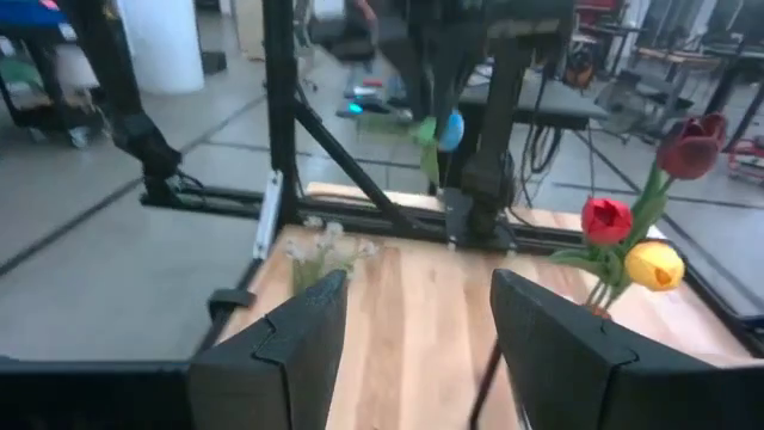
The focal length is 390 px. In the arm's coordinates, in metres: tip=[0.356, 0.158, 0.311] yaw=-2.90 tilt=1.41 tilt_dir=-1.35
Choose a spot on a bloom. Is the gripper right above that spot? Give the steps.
Bloom: at (605, 216)
Going straight down, the gripper lands: below the picture
Error right in the picture ≈ 0.151 m
Error up in the picture ≈ 0.146 m
Picture right, in the arm's axes = (cos(yaw), sin(yaw)) = (cos(-2.90), sin(-2.90)) = (-0.971, -0.239)
Picture up, in the arm's axes = (-sin(yaw), cos(yaw)) = (0.239, -0.971)
Move = error right × picture right + error up × picture up = 0.151 × (-0.971, -0.239) + 0.146 × (0.239, -0.971) = (-0.112, -0.178) m
New position = tip + move = (0.356, 0.158) + (-0.112, -0.178) = (0.244, -0.020) m
Distance to move = √((-0.112)² + (-0.178)²) = 0.210 m
Lined up (within 0.02 m)? 0.210 ≥ 0.02, so no
